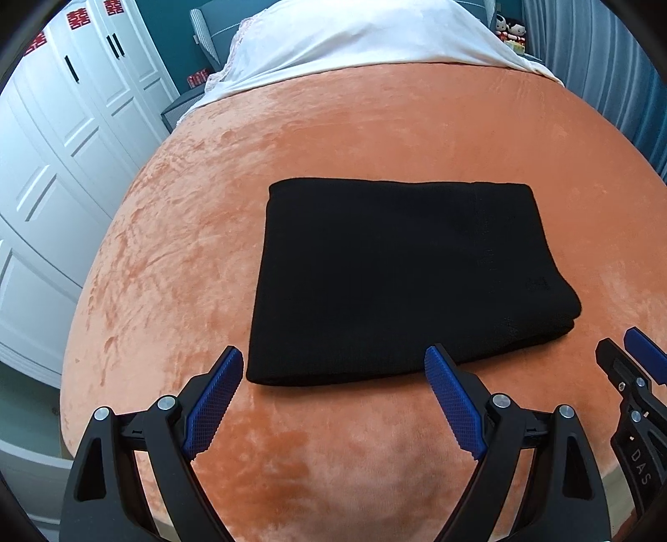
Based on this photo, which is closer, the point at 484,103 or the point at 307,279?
the point at 307,279

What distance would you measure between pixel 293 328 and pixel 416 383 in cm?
11.2

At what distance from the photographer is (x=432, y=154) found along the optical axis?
0.341 meters

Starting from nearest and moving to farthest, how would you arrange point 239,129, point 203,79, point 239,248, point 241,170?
1. point 239,248
2. point 241,170
3. point 239,129
4. point 203,79

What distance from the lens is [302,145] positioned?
418 millimetres

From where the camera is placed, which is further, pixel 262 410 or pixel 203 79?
pixel 203 79

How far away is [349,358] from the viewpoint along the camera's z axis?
19.1 centimetres

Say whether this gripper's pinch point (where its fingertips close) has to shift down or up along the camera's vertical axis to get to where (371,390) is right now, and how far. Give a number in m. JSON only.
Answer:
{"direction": "down", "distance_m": 0.056}

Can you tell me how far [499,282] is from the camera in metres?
0.199

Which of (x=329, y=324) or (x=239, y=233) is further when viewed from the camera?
(x=239, y=233)

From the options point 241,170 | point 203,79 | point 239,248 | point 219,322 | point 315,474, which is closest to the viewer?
point 315,474

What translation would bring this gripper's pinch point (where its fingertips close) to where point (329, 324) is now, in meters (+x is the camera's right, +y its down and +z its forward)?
(-0.005, 0.002, 0.077)

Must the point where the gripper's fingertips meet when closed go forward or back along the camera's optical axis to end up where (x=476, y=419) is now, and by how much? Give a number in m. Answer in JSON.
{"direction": "back", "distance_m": 0.066}

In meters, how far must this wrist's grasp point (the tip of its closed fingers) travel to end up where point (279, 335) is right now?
0.091

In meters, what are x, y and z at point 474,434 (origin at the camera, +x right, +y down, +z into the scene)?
(0.044, 0.049, 0.062)

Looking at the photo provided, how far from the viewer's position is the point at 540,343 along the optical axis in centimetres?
18.0

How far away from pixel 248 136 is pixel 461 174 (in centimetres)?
45.2

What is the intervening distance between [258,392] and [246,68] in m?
1.212

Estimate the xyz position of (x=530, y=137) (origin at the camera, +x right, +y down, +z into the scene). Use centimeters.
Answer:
(39.1, -28.5, 34.3)

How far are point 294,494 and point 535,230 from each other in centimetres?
33.2

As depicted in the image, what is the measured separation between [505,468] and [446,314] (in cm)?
16.4

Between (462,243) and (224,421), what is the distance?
0.924ft

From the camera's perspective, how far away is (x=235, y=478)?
16.9 centimetres

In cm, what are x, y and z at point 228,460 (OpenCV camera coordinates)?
(-9.8, 16.5, 17.8)

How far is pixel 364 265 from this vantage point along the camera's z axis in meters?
0.231

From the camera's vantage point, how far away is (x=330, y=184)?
0.286 metres

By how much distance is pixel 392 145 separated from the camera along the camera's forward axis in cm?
36.9
